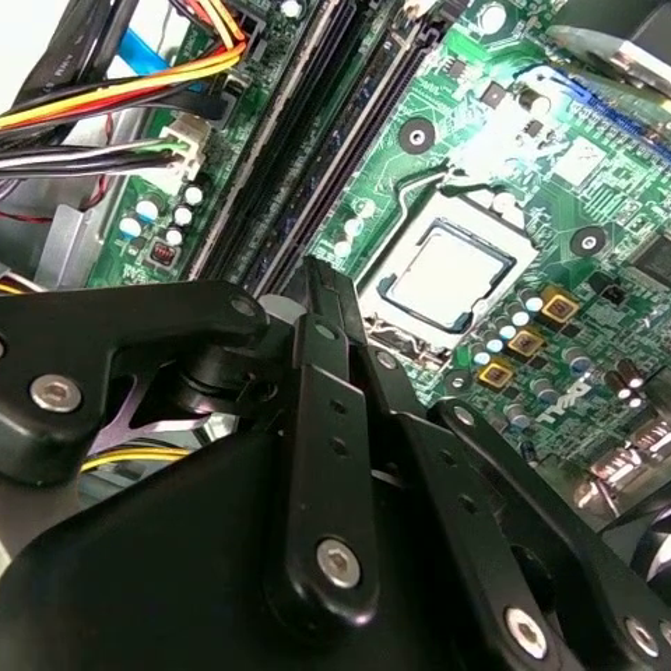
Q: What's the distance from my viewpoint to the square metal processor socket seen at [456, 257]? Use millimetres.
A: 200 millimetres
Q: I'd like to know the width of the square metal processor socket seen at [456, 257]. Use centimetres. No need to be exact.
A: 6 centimetres
